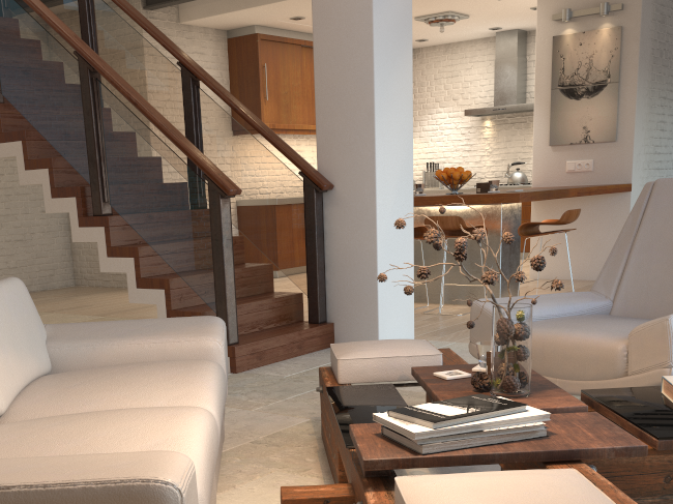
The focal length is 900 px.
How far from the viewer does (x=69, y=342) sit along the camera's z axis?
3532 millimetres

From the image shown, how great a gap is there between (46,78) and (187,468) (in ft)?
15.6

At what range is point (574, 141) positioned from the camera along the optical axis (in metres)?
9.39

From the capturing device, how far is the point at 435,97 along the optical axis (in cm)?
1334

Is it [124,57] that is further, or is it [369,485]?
[124,57]

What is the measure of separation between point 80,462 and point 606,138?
26.7ft

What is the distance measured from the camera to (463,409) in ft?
7.67

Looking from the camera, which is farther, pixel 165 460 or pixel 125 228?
pixel 125 228

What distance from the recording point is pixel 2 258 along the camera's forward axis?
33.6ft

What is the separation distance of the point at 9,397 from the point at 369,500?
4.47 feet

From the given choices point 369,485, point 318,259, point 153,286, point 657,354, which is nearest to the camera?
point 369,485

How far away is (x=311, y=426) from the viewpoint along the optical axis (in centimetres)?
397

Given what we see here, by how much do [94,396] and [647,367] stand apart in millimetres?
1990

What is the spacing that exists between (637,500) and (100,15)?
18.7 feet

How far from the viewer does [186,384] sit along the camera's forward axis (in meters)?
2.93

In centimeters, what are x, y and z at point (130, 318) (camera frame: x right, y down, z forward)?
(-180, 57, 788)

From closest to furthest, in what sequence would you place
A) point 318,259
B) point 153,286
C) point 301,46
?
point 153,286 → point 318,259 → point 301,46

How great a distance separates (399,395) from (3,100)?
4372 millimetres

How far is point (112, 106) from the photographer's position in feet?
18.7

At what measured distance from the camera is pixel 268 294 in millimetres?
6157

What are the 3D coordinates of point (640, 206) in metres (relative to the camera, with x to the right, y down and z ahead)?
(1.36, -0.19, 4.31)

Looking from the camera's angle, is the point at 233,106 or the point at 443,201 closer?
the point at 233,106

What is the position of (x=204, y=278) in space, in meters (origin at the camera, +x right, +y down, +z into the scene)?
(-0.78, 0.16, 5.39)
